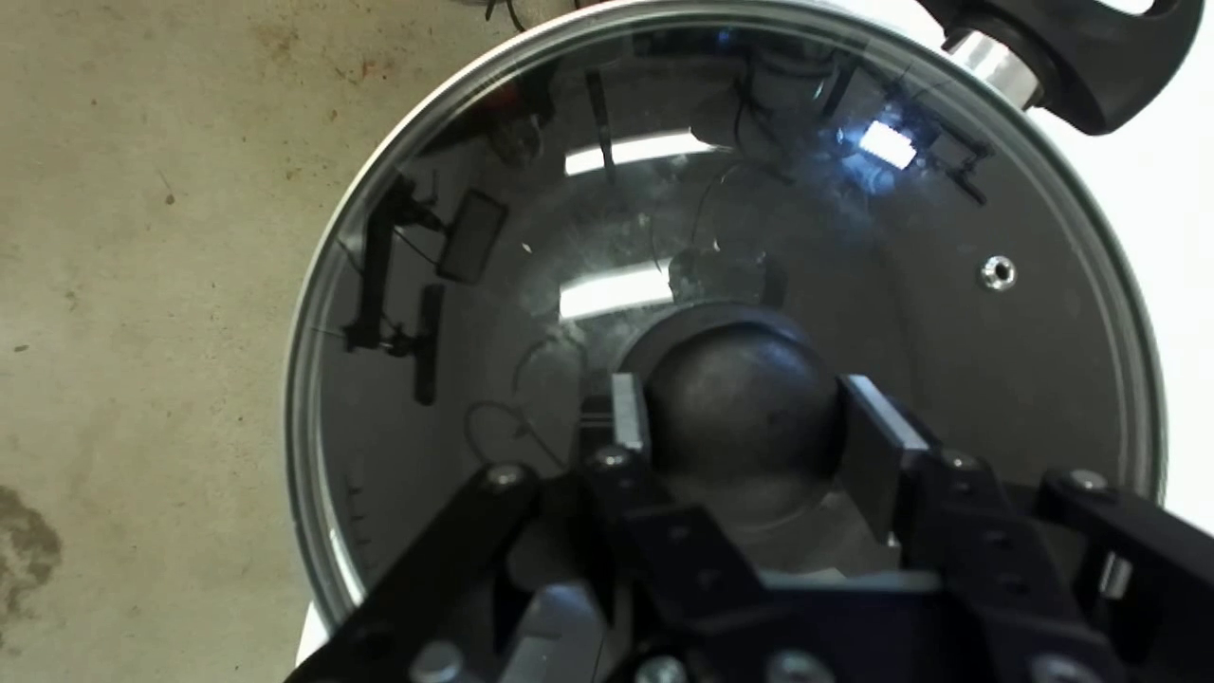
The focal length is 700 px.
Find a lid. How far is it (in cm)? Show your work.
Position in the image: (685, 155)
Opposite edges: (293, 339), (1099, 215)
Span in pixels = √((1099 − 293)² + (339 − 215)²) = 815 px
Real span ≈ 25.4 cm
Depth = focal length × real span / span in pixels = 700 × 25.4 / 815 = 21.8 cm
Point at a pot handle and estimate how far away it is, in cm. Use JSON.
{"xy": [1102, 53], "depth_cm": 20.6}
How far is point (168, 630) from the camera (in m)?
1.053
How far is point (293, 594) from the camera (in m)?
1.037
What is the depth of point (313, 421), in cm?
22.7
